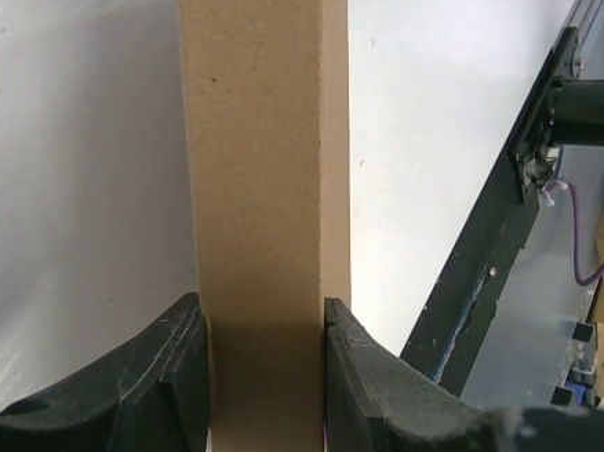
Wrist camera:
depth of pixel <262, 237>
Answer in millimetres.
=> 119 millimeters
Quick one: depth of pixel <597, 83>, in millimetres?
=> 512 millimeters
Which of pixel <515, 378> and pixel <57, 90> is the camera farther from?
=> pixel <515, 378>
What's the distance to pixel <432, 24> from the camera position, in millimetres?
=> 341 millimeters
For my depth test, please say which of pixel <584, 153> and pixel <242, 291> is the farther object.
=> pixel <584, 153>
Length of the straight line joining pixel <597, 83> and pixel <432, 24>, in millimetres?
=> 259 millimeters
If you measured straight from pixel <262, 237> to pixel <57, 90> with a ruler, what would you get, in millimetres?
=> 89 millimeters
